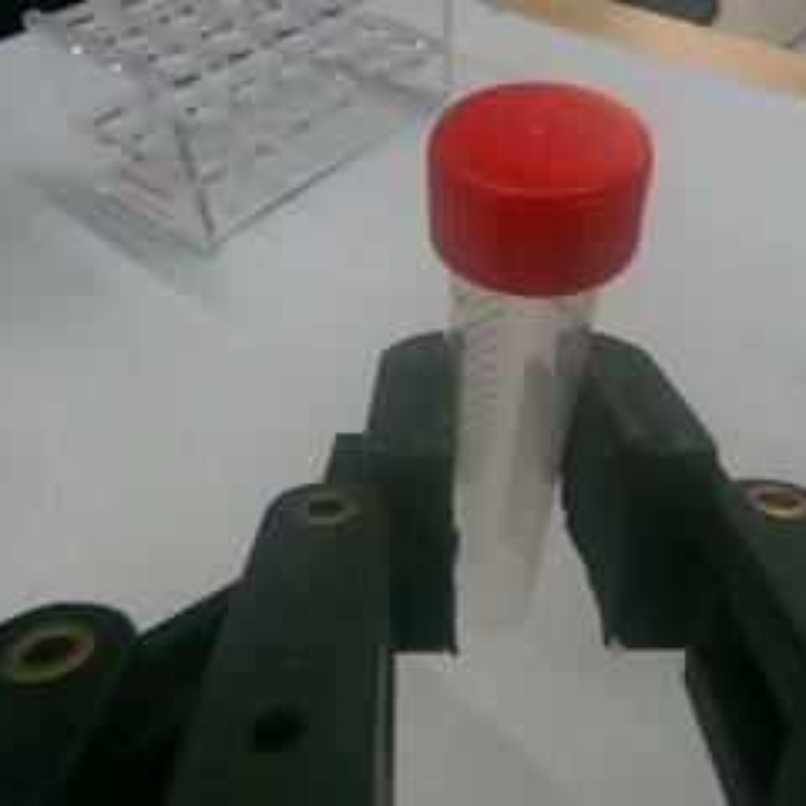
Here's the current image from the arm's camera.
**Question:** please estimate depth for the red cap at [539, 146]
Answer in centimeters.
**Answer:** 5.6 cm.

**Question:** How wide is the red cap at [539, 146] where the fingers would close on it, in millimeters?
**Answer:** 17 mm.

